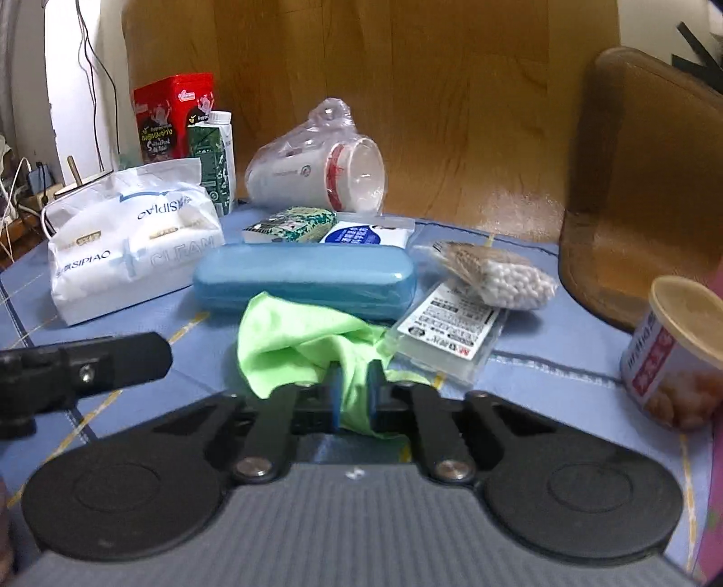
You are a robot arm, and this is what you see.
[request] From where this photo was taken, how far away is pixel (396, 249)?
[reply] Roughly 8.4 inches
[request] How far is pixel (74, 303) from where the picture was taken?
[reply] Roughly 7.7 inches
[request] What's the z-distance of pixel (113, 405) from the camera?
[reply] Roughly 5.8 inches
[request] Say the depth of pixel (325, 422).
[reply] Roughly 3.5 inches
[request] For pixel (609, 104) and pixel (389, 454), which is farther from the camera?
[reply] Pixel (609, 104)
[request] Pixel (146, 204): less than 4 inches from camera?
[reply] No
